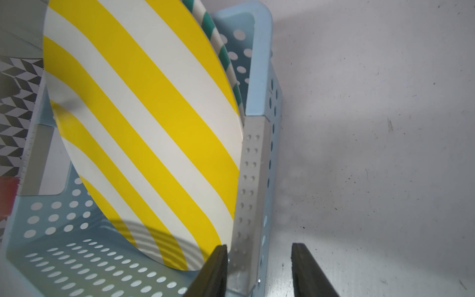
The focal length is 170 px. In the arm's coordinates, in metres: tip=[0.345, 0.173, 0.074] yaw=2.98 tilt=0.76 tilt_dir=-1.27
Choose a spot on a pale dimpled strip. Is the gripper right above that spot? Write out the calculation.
Pale dimpled strip: at (252, 180)
Spot straight below the gripper: (244, 246)
Offset right in the image ≈ 0.011 m
Offset up in the image ≈ 0.034 m
Image right, in the arm's axes = (cos(yaw), sin(yaw)) = (cos(2.98), sin(2.98)) = (-0.987, 0.161)
Image up, in the arm's axes = (-sin(yaw), cos(yaw)) = (-0.161, -0.987)
Move = offset right × image right + offset up × image up = 0.011 × (-0.987, 0.161) + 0.034 × (-0.161, -0.987) = (-0.016, -0.032) m
Target = tip + move = (0.345, 0.173) + (-0.016, -0.032) = (0.329, 0.141) m
Length of the move = √((-0.016)² + (-0.032)²) = 0.036 m
Lined up (within 0.02 m)? 0.036 ≥ 0.02, so no
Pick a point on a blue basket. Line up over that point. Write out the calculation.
Blue basket: at (77, 256)
Spot straight below the gripper: (244, 246)
Offset right in the image ≈ -0.223 m
Offset up in the image ≈ -0.044 m
Image right, in the arm's axes = (cos(yaw), sin(yaw)) = (cos(2.98), sin(2.98)) = (-0.987, 0.161)
Image up, in the arm's axes = (-sin(yaw), cos(yaw)) = (-0.161, -0.987)
Move = offset right × image right + offset up × image up = -0.223 × (-0.987, 0.161) + (-0.044) × (-0.161, -0.987) = (0.227, 0.008) m
Target = tip + move = (0.345, 0.173) + (0.227, 0.008) = (0.572, 0.181) m
Length of the move = √(0.227² + 0.008²) = 0.227 m
Lined up before moving (within 0.02 m)? 0.227 ≥ 0.02, so no
